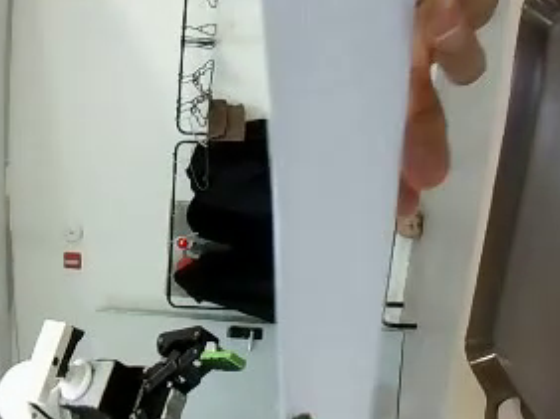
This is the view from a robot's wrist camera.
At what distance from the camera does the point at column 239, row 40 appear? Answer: Around 408.1 centimeters.
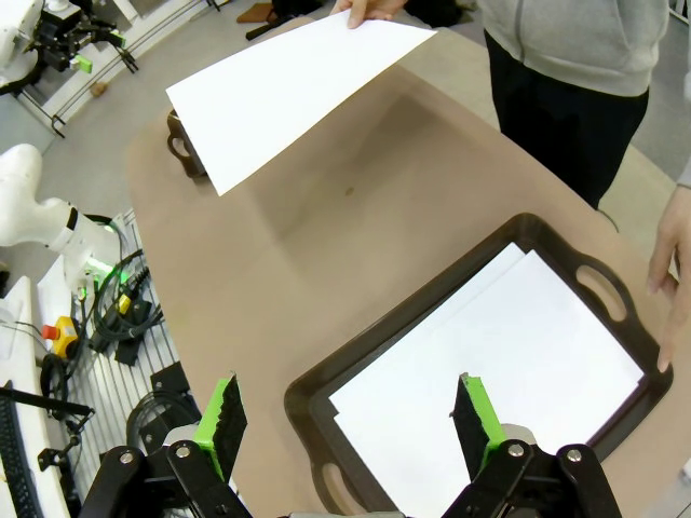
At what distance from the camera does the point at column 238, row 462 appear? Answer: Around 45.7 centimeters.
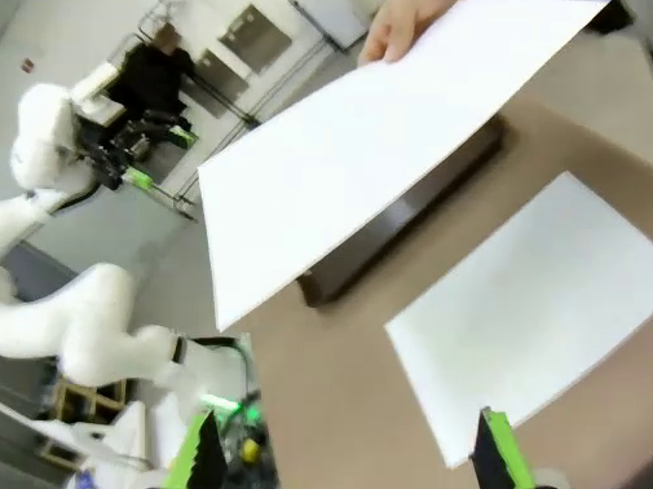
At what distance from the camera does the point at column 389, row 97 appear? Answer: Around 35.2 centimeters.
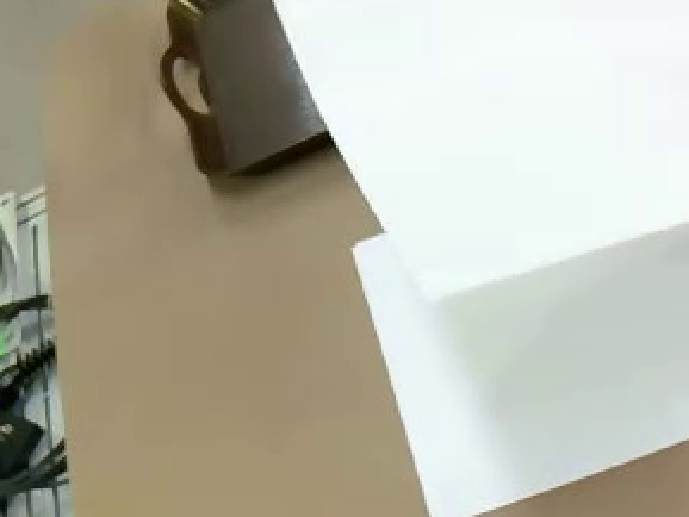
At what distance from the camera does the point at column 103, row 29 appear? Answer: Around 87.9 centimeters.
